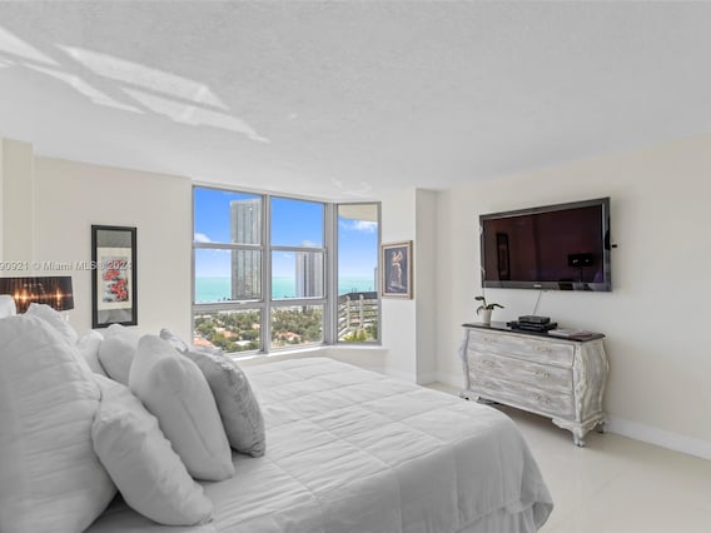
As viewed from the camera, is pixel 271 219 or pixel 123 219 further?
pixel 271 219

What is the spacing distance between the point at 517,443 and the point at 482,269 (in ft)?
9.16

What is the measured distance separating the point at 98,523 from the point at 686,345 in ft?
12.3

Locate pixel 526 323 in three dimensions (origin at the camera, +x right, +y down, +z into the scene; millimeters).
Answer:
(1578, 525, 3775)

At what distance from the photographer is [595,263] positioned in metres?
3.51

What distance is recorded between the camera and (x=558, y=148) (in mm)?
3338

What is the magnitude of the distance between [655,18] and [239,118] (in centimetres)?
226

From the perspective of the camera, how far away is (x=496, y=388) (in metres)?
3.87

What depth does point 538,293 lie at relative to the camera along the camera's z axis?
4086 mm

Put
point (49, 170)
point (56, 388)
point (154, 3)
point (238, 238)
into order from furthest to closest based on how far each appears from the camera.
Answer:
point (238, 238) → point (49, 170) → point (154, 3) → point (56, 388)

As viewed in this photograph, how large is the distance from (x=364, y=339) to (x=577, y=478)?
128 inches

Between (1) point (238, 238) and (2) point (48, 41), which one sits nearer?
(2) point (48, 41)

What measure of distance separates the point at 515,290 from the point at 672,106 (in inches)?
86.7

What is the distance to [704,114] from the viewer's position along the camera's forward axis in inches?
102

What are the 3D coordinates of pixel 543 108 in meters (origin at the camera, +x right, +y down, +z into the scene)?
(1.17, -0.98, 2.53)

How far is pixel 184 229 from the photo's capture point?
173 inches

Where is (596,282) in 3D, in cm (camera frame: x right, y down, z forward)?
(208, 13, 351)

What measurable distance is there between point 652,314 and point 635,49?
226 centimetres

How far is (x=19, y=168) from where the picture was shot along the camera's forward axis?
10.9 ft

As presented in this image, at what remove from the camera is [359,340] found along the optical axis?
18.5 ft

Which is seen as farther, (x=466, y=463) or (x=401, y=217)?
(x=401, y=217)

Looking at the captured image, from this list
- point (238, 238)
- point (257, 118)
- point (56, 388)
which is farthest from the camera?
point (238, 238)

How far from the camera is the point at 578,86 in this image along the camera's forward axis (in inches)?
88.1
